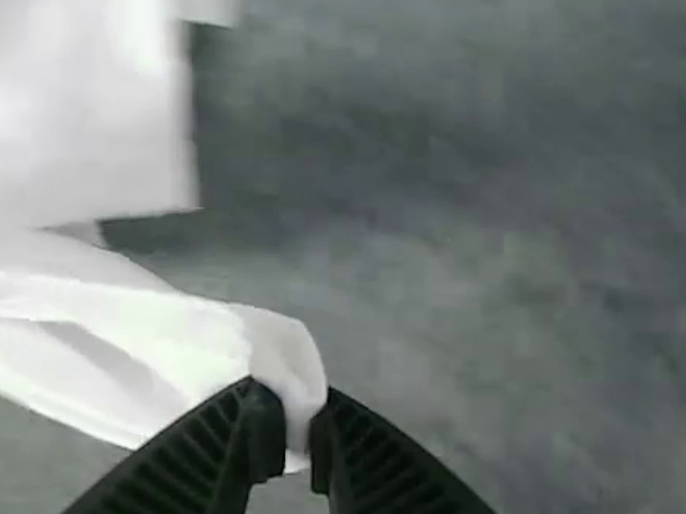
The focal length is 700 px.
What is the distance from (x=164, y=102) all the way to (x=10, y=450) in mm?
125

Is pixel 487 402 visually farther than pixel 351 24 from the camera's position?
Yes

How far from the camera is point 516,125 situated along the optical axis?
7.73 inches

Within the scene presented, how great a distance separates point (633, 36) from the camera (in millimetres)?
190

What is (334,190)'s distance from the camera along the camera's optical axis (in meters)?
0.200

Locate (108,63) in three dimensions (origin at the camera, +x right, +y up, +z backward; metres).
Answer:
(-0.058, 0.048, -0.176)

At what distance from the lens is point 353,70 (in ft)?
0.627

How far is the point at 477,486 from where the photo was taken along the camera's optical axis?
0.230 meters

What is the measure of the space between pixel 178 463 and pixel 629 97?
0.156 m

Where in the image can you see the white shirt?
(81, 337)

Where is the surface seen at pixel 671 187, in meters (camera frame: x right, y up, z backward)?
(0.094, 0.020, -0.202)

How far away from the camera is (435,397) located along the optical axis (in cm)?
22.0

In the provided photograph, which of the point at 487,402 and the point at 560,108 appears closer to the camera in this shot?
the point at 560,108

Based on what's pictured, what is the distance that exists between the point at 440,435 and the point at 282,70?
122 mm

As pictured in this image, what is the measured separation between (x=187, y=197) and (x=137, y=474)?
11.2 cm

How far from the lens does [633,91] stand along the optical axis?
0.194 m

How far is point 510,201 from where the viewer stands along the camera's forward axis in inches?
7.97

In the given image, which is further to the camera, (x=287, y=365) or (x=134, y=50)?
(x=134, y=50)
